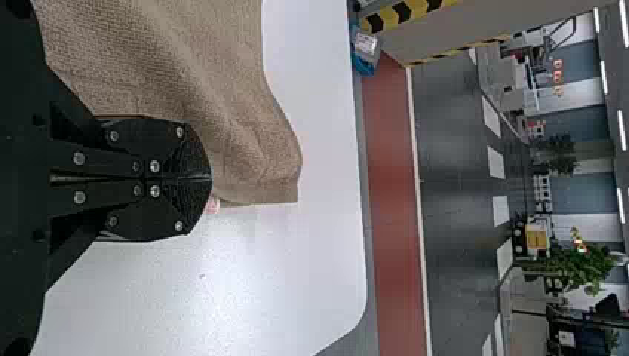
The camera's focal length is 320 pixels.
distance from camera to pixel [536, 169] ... 39.5 ft.
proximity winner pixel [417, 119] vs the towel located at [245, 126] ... The towel located at [245, 126].
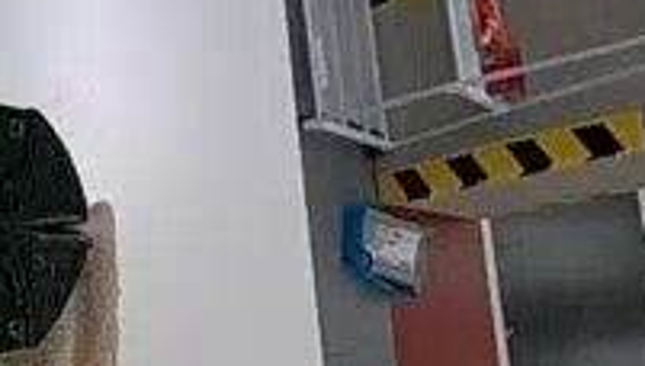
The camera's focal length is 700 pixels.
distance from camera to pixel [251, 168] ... 1.5 ft.
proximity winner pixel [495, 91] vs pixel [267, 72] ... Pixel [267, 72].
